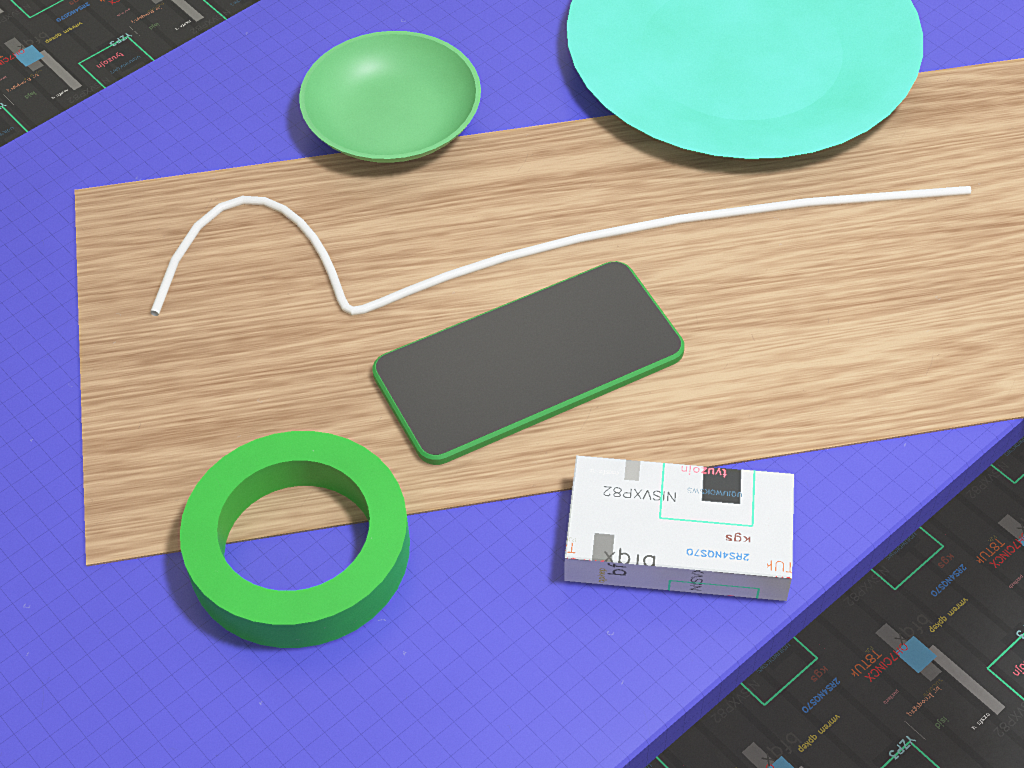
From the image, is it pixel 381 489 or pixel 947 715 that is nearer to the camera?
pixel 381 489

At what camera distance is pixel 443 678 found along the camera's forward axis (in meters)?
0.819

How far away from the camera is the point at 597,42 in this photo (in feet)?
3.473

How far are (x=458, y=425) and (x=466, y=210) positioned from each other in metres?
0.160

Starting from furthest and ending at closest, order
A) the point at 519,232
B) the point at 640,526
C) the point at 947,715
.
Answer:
1. the point at 947,715
2. the point at 519,232
3. the point at 640,526

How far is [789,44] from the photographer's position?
106.9 cm

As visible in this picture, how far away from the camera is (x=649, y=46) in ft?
3.512

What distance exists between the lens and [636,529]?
0.837 metres

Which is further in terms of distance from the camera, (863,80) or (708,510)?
(863,80)

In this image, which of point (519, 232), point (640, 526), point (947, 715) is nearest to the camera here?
point (640, 526)

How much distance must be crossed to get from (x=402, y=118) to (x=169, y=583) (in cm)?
33.8

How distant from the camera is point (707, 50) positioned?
106.7 centimetres

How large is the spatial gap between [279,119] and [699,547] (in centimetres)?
40.2

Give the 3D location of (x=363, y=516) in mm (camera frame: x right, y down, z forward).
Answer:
(-77, 68, 872)

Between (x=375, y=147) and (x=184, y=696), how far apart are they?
36.7 cm

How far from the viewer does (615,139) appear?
1.028m

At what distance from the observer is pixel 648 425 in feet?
2.962

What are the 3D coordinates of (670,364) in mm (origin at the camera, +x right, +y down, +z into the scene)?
(86, -11, 923)

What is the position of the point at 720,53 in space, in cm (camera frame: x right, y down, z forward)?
(13.1, -20.8, 106.6)

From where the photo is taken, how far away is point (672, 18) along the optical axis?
108.5 centimetres

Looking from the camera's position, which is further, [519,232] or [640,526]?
[519,232]

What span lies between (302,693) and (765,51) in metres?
0.509

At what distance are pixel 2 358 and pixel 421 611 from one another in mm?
287
